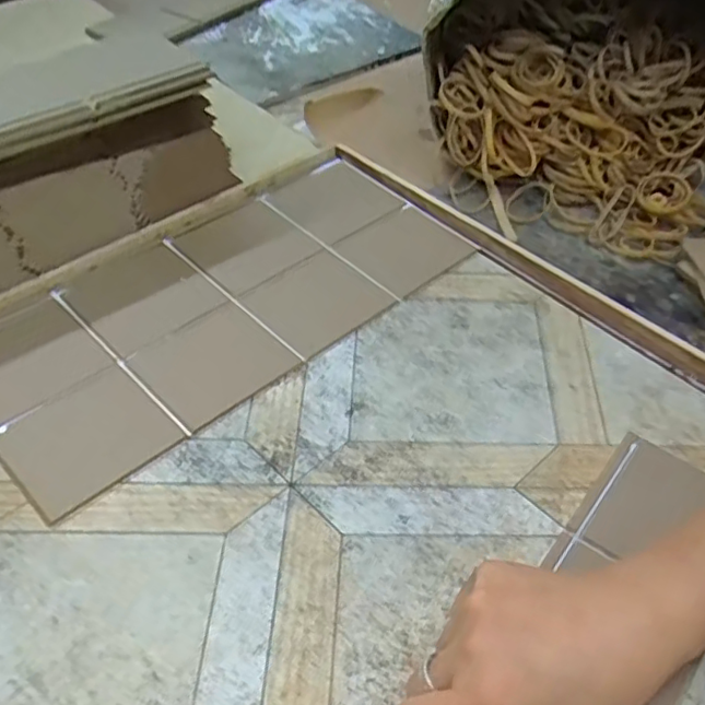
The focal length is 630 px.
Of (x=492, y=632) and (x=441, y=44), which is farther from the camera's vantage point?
(x=441, y=44)

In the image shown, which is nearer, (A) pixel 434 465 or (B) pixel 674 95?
(A) pixel 434 465

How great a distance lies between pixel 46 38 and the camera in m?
0.924

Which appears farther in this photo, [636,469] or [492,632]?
[636,469]

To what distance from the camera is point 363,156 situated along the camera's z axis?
71.9 cm

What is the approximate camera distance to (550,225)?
2.070 feet

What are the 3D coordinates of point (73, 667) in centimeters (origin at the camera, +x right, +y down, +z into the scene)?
(-16.4, 18.7, 37.6)

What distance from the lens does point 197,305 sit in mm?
580

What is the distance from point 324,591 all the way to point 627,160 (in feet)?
1.722

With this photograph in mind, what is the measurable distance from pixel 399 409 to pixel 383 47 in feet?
1.978

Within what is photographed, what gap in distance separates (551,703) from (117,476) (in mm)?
346

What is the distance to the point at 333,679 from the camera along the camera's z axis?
0.358 meters

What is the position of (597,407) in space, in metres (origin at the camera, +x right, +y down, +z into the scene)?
(0.197, 0.044, 0.489)

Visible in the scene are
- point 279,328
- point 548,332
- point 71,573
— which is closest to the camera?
point 71,573

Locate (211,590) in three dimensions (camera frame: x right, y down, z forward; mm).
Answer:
(-89, 153, 402)

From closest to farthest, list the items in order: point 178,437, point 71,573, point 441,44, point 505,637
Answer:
1. point 505,637
2. point 71,573
3. point 178,437
4. point 441,44

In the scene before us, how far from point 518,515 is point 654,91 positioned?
455mm

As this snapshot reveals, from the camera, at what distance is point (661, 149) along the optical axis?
652 millimetres

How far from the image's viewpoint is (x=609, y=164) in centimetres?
64.2

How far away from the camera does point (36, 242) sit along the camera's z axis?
59.0cm

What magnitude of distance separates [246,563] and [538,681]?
0.785ft

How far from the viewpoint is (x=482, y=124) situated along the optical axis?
651mm

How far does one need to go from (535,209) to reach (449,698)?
1.764ft
